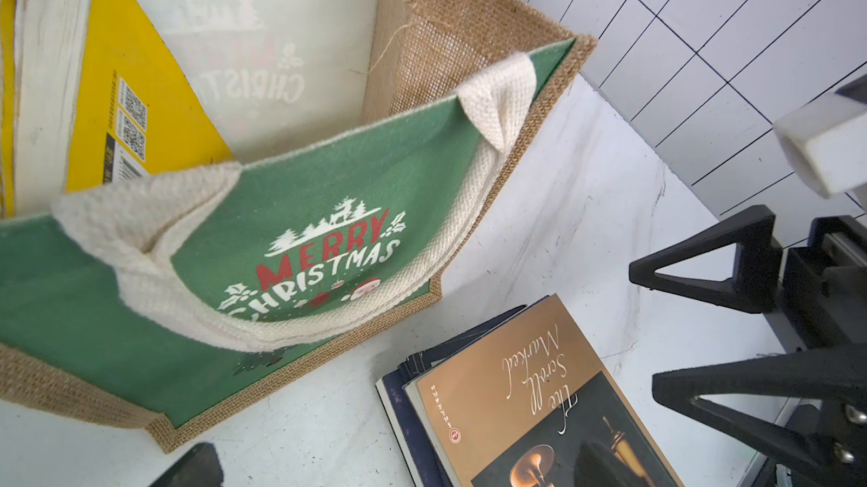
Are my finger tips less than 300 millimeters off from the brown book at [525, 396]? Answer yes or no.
yes
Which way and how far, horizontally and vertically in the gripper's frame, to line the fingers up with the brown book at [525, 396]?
right: 93 millimeters and down: 110 millimeters
